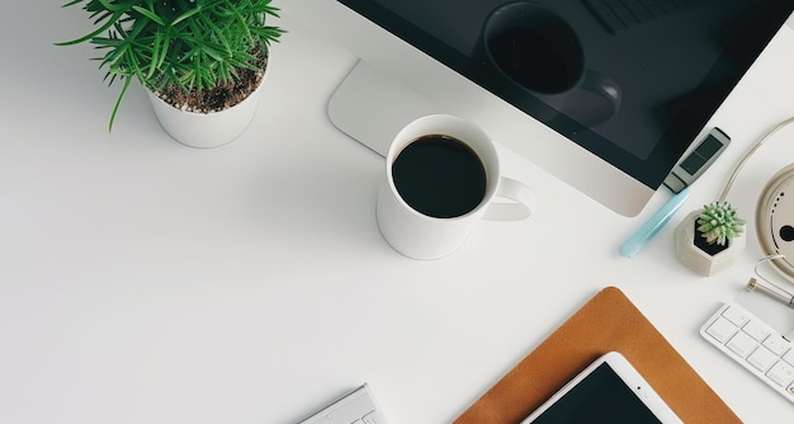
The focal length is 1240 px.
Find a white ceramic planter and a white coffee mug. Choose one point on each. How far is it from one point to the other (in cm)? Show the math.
White ceramic planter: at (207, 121), depth: about 109.2 cm
White coffee mug: at (452, 227), depth: about 105.8 cm
Gap across the image: about 23.3 cm
Depth gap = 109.2 - 105.8 = 3.4 cm
Straight-line distance = sqrt(gap across the image^2 + depth gap^2) = sqrt(23.3^2 + 3.4^2) = 23.5 cm
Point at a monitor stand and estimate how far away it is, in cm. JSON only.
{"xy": [376, 107], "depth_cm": 115.9}
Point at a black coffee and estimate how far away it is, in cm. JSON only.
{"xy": [439, 177], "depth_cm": 107.2}
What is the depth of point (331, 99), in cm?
116.3
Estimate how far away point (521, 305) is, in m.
1.132
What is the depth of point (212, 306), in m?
1.094
